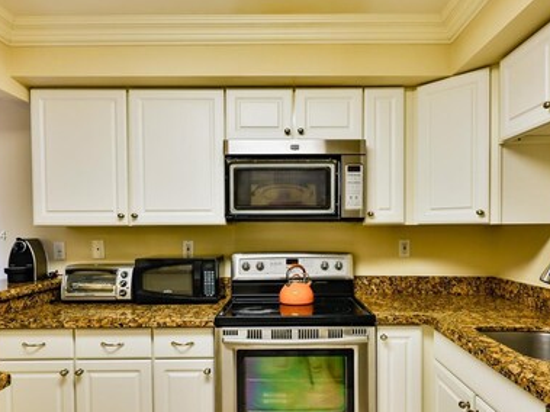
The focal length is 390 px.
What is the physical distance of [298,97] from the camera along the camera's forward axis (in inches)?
87.4

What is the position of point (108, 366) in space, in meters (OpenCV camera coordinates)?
(-0.80, 0.78, 1.85)

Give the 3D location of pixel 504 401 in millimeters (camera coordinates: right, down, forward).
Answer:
(732, 624, 1184)

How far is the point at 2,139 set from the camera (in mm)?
2680

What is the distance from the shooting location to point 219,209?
87.0 inches

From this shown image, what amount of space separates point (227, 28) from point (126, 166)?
0.91 metres

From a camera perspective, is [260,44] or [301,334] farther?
[260,44]

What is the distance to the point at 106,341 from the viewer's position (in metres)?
1.86

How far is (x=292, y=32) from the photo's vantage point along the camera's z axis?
209 cm

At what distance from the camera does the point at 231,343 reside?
180 cm

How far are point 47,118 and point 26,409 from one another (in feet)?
4.98

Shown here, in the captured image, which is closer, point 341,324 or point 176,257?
point 341,324

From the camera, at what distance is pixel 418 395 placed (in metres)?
1.82

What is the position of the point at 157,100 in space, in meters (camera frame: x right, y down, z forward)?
(-0.65, -0.57, 2.25)

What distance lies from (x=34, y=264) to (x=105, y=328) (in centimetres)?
77

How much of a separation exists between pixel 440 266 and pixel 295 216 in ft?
3.44

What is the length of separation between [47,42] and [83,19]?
0.24 meters

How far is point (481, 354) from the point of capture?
1.30 meters

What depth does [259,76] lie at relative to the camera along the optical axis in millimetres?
2129

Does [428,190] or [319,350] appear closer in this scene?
[319,350]

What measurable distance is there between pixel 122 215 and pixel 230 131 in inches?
30.1
